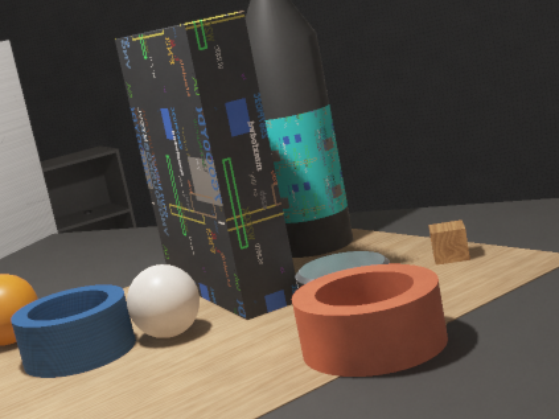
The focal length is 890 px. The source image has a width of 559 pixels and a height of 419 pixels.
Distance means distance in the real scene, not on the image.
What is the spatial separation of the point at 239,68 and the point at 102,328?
0.258m

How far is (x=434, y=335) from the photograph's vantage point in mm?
666

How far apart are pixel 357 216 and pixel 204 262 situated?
0.304 m

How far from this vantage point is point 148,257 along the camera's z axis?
1118 mm

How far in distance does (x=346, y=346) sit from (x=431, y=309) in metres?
0.068

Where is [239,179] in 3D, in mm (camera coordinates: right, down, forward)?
(-35, -27, 796)

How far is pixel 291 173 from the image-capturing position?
96.1 centimetres

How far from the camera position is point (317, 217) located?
0.971 metres

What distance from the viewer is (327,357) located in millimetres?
664

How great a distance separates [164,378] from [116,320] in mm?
90

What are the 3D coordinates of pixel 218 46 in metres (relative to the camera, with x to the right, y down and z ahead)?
(-0.053, -0.141, 0.773)

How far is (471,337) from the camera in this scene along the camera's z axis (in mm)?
693

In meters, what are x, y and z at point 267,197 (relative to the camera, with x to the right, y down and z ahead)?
(-0.011, -0.011, 0.812)

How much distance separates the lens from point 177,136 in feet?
2.762

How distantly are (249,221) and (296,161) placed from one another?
17.0 cm

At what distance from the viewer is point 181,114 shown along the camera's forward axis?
81.7 cm

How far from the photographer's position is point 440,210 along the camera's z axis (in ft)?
3.514

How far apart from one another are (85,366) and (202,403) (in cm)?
15.3
